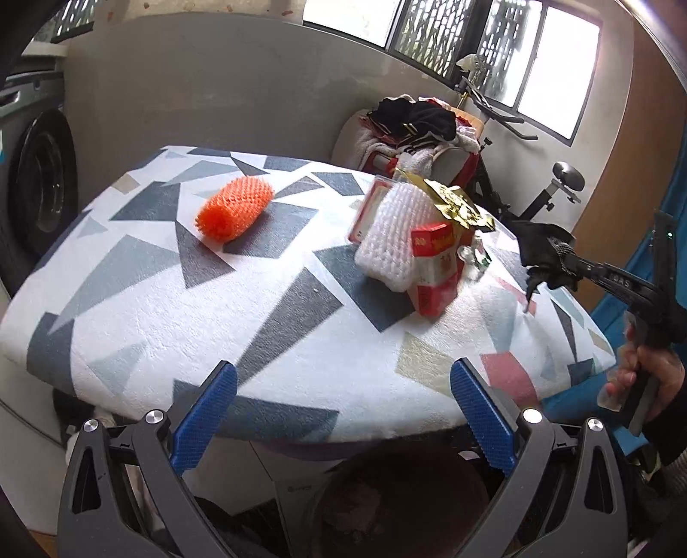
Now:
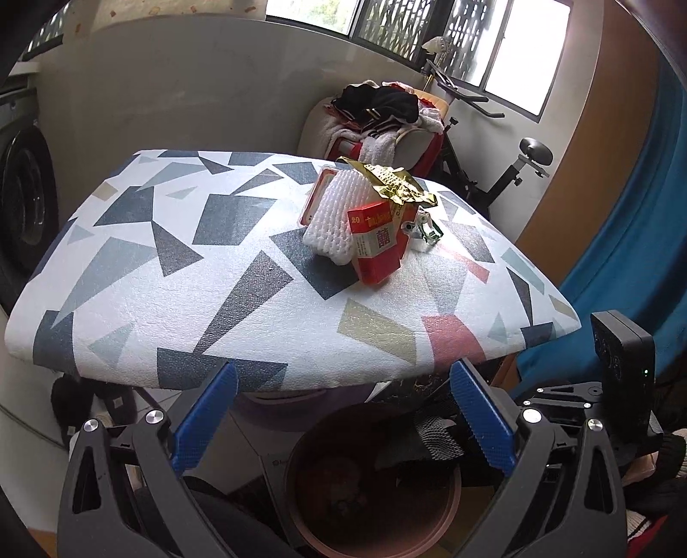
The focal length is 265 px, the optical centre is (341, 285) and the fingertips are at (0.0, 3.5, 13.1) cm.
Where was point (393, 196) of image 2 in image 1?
[457, 217]
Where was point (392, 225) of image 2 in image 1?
[453, 250]
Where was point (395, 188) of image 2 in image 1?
[457, 208]
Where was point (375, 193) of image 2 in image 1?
[438, 212]
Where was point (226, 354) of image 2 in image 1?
[261, 395]
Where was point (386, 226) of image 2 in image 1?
[449, 251]
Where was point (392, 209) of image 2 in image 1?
[454, 231]
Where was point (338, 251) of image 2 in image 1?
[397, 276]
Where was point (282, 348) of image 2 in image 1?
[331, 390]
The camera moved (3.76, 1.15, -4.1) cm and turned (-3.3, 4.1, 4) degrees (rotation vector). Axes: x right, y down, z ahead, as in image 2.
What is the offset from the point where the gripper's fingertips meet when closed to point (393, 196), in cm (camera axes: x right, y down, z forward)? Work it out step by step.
Same point in image 1: (457, 217)
Lens distortion: too large to triangulate
Estimated depth ≈ 31.0 cm
Right of the camera ≈ 6.5 cm
Down from the camera ≈ -11.1 cm
Offset = (right, down, depth) - fingertips = (6.5, -11.1, 31.0) - (0.0, 3.5, 13.1) = (6.5, -14.6, 17.9) cm
Is that point where the fingertips would close? no
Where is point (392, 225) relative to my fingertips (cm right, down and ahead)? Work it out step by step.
Same point in image 1: (453, 250)
Lens distortion: too large to triangulate
Estimated depth ≈ 31.7 cm
Right of the camera ≈ 6.2 cm
Down from the camera ≈ -7.4 cm
Offset = (right, down, depth) - fingertips = (6.2, -7.4, 31.7) - (0.0, 3.5, 13.1) = (6.2, -10.9, 18.6) cm
Is that point where the fingertips would close? no
